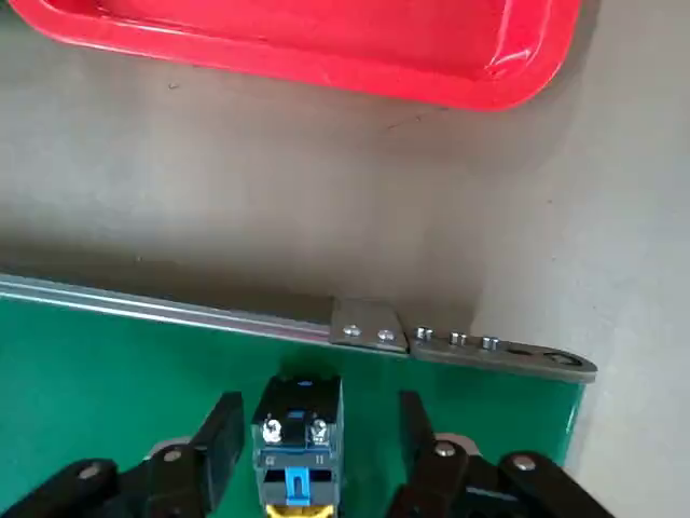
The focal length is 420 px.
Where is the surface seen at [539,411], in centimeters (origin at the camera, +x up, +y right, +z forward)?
(-6.4, 8.2, 17.5)

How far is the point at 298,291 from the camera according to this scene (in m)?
0.239

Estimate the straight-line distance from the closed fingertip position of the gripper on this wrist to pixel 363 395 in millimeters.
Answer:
25

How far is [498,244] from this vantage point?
23.3cm

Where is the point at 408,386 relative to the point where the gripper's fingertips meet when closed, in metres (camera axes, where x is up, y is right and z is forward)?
(0.002, 0.034, 0.018)

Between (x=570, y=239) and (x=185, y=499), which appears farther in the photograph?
(x=570, y=239)

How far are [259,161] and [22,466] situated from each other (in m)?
0.179

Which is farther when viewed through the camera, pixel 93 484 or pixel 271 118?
pixel 271 118

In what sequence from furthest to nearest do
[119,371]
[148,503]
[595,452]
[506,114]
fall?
[595,452], [506,114], [119,371], [148,503]

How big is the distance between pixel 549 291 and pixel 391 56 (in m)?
0.155

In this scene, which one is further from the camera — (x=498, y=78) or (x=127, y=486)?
(x=498, y=78)

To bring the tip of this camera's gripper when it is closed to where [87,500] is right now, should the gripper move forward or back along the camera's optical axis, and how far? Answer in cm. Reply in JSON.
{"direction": "back", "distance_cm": 6.2}

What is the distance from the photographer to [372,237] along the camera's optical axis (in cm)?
23.4

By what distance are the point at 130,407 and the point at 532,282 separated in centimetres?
21.2

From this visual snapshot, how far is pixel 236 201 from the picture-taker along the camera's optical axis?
9.12 inches

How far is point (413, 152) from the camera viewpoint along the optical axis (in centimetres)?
22.5

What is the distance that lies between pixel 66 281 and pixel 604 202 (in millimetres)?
308

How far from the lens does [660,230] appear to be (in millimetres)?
230

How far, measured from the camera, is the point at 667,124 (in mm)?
222

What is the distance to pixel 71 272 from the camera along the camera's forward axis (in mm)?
240

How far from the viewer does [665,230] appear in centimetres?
23.0

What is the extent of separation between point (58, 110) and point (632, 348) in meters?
0.350

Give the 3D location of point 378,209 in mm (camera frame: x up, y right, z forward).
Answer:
(28, 18, 231)

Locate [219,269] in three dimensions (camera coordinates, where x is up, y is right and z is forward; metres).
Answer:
(-0.005, -0.072, 0.238)

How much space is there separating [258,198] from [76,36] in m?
0.110

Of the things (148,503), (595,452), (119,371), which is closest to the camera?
(148,503)

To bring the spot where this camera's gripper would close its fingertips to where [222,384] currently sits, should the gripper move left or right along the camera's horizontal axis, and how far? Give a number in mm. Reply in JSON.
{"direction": "left", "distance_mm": 43}
